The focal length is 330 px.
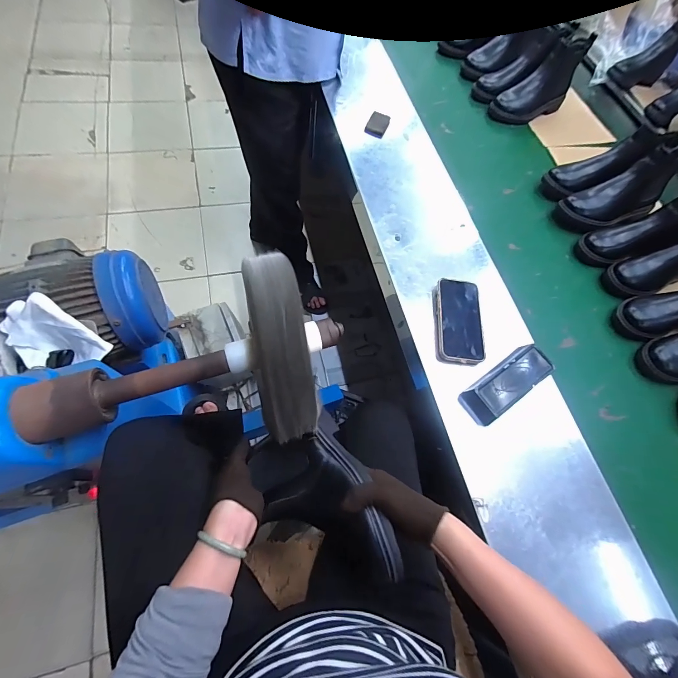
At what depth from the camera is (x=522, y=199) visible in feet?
2.667

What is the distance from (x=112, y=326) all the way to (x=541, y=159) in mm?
1102

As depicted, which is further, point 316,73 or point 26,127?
point 26,127

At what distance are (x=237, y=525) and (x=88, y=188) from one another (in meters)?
1.903

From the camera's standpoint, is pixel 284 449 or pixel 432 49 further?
pixel 432 49

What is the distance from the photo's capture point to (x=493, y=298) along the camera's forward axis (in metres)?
0.647

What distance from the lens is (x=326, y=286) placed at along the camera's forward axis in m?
1.523

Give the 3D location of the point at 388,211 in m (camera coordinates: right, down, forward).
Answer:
(0.108, -0.277, 0.719)

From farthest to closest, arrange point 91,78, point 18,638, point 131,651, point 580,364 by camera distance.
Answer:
point 91,78, point 18,638, point 580,364, point 131,651

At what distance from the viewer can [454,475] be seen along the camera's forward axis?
521 mm

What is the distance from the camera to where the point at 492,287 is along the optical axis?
0.657 metres

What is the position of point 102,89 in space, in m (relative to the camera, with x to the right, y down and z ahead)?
(-1.403, -1.475, 1.964)

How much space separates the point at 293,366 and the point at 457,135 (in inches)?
34.22

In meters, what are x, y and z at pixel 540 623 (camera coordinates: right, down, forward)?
(0.199, 0.280, 0.327)

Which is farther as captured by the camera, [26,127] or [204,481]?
[26,127]

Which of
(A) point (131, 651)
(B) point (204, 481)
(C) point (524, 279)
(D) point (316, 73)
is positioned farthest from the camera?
(D) point (316, 73)

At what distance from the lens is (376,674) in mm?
272

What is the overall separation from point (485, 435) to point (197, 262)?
1.382 m

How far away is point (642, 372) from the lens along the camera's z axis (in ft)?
2.133

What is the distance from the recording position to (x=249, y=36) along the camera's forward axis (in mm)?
710

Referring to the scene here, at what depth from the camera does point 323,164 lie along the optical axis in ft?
5.189

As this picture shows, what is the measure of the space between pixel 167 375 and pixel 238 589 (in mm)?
304

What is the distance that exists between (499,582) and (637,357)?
0.562 metres
